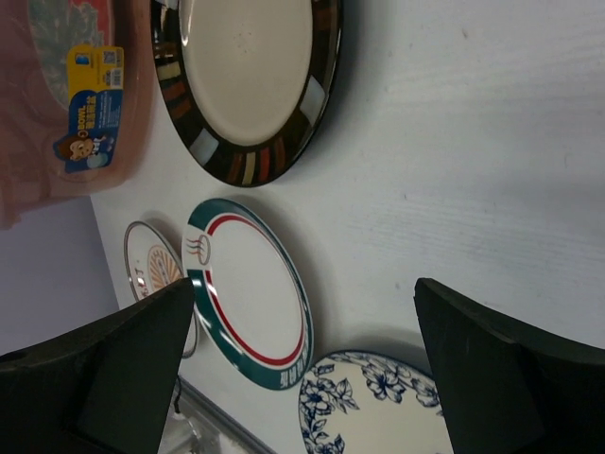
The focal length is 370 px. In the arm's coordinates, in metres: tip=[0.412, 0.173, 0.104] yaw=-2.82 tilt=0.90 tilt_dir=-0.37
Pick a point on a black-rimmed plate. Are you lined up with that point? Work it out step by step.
Black-rimmed plate: at (246, 85)
Where the gripper would land if lowered vertically: (431, 224)
Offset right in the picture ~ -0.160 m
Offset up in the picture ~ 0.085 m
Picture right, in the arm's axes = (cos(yaw), sin(yaw)) = (cos(-2.82), sin(-2.82)) = (-0.949, -0.316)
Picture up, in the arm's axes = (-sin(yaw), cos(yaw)) = (0.316, -0.949)
Move = offset right * picture right + offset up * picture up = -0.160 * (-0.949, -0.316) + 0.085 * (0.316, -0.949) = (0.179, -0.030) m
Target = tip + move = (0.412, 0.173) + (0.179, -0.030) = (0.591, 0.143) m
Length of the move = sqrt(0.179**2 + (-0.030)**2) = 0.181 m
Lined up (within 0.02 m)? 0.181 >= 0.02, so no
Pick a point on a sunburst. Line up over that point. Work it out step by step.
Sunburst: at (161, 268)
Where the gripper would land if lowered vertically: (431, 224)
Offset right in the picture ~ -0.388 m
Offset up in the picture ~ -0.147 m
Picture right, in the arm's axes = (cos(yaw), sin(yaw)) = (cos(-2.82), sin(-2.82)) = (-0.949, -0.316)
Picture up, in the arm's axes = (-sin(yaw), cos(yaw)) = (0.316, -0.949)
Move = offset right * picture right + offset up * picture up = -0.388 * (-0.949, -0.316) + (-0.147) * (0.316, -0.949) = (0.322, 0.262) m
Target = tip + move = (0.412, 0.173) + (0.322, 0.262) = (0.734, 0.435) m
Length of the move = sqrt(0.322**2 + 0.262**2) = 0.415 m
Lined up to begin with (within 0.02 m)? 0.415 >= 0.02, so no
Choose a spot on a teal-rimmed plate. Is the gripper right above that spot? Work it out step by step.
Teal-rimmed plate: at (250, 293)
Where the gripper would land if lowered vertically: (431, 224)
Offset right in the picture ~ -0.186 m
Offset up in the picture ~ -0.115 m
Picture right, in the arm's axes = (cos(yaw), sin(yaw)) = (cos(-2.82), sin(-2.82)) = (-0.949, -0.316)
Picture up, in the arm's axes = (-sin(yaw), cos(yaw)) = (0.316, -0.949)
Move = offset right * picture right + offset up * picture up = -0.186 * (-0.949, -0.316) + (-0.115) * (0.316, -0.949) = (0.140, 0.168) m
Target = tip + move = (0.412, 0.173) + (0.140, 0.168) = (0.552, 0.341) m
Length of the move = sqrt(0.140**2 + 0.168**2) = 0.219 m
Lined up (within 0.02 m)? 0.219 >= 0.02, so no
